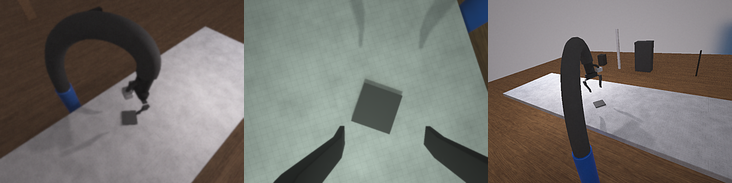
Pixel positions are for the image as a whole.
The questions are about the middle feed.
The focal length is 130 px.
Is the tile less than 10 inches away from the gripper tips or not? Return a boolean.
true

